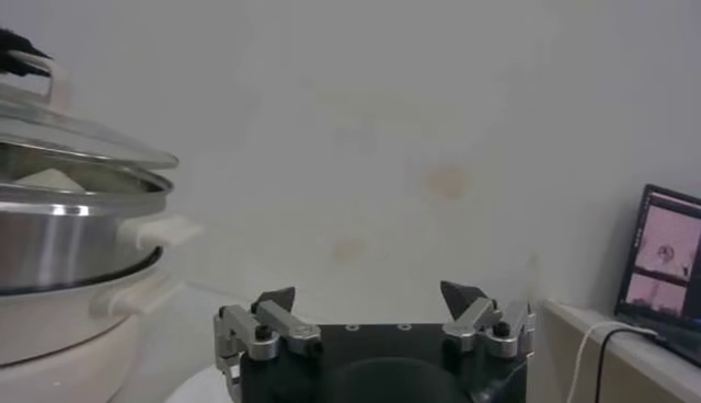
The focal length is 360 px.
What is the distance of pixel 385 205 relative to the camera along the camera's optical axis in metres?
0.660

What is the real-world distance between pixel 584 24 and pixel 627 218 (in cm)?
36.5

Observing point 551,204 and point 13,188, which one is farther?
point 551,204

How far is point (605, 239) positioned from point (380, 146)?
0.461 metres

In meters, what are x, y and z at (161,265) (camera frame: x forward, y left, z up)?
(0.663, 0.354, -0.106)

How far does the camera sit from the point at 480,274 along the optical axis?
26.61 inches

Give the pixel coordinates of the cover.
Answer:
[76,126]

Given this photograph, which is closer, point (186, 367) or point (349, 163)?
point (186, 367)

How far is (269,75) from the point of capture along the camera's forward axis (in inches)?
25.46

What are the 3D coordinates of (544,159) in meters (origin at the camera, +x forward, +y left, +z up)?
(0.660, -0.352, 0.089)

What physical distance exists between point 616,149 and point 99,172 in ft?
2.769

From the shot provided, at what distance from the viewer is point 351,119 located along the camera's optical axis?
647 mm

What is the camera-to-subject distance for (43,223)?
24.4 cm

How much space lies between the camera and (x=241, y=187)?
2.170 feet

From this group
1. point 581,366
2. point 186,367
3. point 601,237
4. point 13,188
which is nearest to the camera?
point 13,188

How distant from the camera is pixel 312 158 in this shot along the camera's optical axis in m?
0.653

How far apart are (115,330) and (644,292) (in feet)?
2.632

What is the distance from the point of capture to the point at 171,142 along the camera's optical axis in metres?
0.660

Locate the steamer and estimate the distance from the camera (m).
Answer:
(65, 231), 0.256 m
